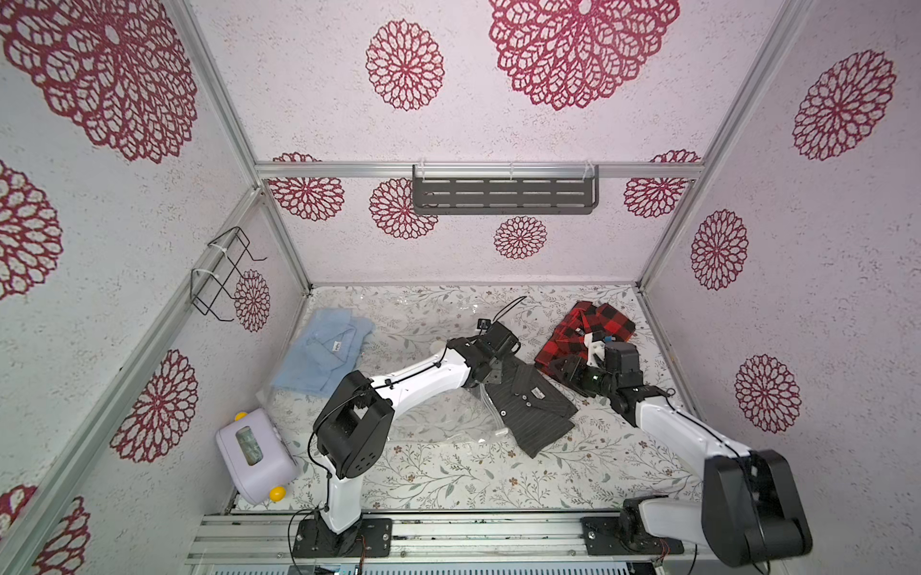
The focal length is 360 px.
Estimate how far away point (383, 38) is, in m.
0.74
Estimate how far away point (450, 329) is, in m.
1.12
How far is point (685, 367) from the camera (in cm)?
108.2
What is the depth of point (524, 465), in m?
0.86
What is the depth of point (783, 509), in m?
0.42
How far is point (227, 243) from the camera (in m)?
0.82
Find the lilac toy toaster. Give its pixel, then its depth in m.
(258, 463), 0.763 m
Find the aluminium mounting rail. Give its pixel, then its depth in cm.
(447, 540), 76.6 cm
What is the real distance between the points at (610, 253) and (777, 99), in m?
0.53
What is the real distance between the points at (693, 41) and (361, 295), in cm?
106.6
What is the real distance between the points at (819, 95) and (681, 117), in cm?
25.0
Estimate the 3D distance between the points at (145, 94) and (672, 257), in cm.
134.9
